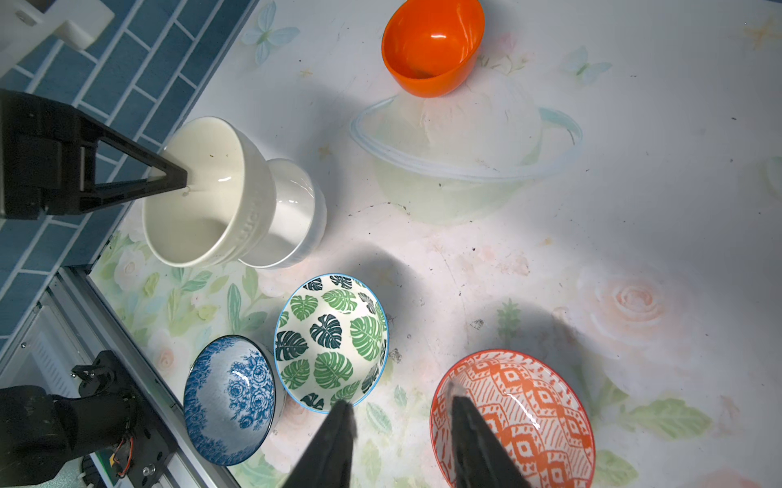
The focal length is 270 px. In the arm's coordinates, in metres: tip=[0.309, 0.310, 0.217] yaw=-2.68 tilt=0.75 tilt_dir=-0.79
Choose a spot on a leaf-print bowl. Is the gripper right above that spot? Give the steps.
Leaf-print bowl: at (332, 327)
Going straight down, the gripper lands at: (449, 353)
Gap right in the image ≈ -0.129 m
Gap up in the image ≈ 0.022 m
Image right, in the arm's axes = (cos(yaw), sin(yaw)) = (cos(-2.68), sin(-2.68)) = (-0.895, -0.445)
Image up, in the arm's axes = (-sin(yaw), cos(yaw)) = (0.445, -0.895)
Move = gap right × image right + gap up × image up = -0.129 × (-0.895, -0.445) + 0.022 × (0.445, -0.895) = (0.125, 0.038) m
New position = tip + move = (0.309, 0.310) + (0.125, 0.038) = (0.434, 0.348) m
Length of the move = √(0.125² + 0.038²) = 0.131 m
Lined up (within 0.02 m)? 0.131 ≥ 0.02, so no
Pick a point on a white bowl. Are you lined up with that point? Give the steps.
White bowl: at (205, 222)
Going straight down, the gripper lands at: (449, 353)
Gap right in the image ≈ -0.207 m
Gap up in the image ≈ 0.109 m
Image right, in the arm's axes = (cos(yaw), sin(yaw)) = (cos(-2.68), sin(-2.68)) = (-0.895, -0.445)
Image up, in the arm's axes = (-sin(yaw), cos(yaw)) = (0.445, -0.895)
Move = gap right × image right + gap up × image up = -0.207 × (-0.895, -0.445) + 0.109 × (0.445, -0.895) = (0.234, -0.005) m
New position = tip + move = (0.309, 0.310) + (0.234, -0.005) = (0.543, 0.305) m
Length of the move = √(0.234² + (-0.005)²) = 0.234 m
Lined up (within 0.02 m)? 0.234 ≥ 0.02, so no
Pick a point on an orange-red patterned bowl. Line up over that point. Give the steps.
Orange-red patterned bowl: at (530, 409)
Going straight down, the gripper lands at: (449, 353)
Gap right in the image ≈ 0.071 m
Gap up in the image ≈ -0.041 m
Image right, in the arm's axes = (cos(yaw), sin(yaw)) = (cos(-2.68), sin(-2.68)) = (-0.895, -0.445)
Image up, in the arm's axes = (-sin(yaw), cos(yaw)) = (0.445, -0.895)
Move = gap right × image right + gap up × image up = 0.071 × (-0.895, -0.445) + (-0.041) × (0.445, -0.895) = (-0.082, 0.005) m
New position = tip + move = (0.309, 0.310) + (-0.082, 0.005) = (0.227, 0.315) m
Length of the move = √((-0.082)² + 0.005²) = 0.082 m
Lined up to begin with (within 0.02 m)? 0.082 ≥ 0.02, so no
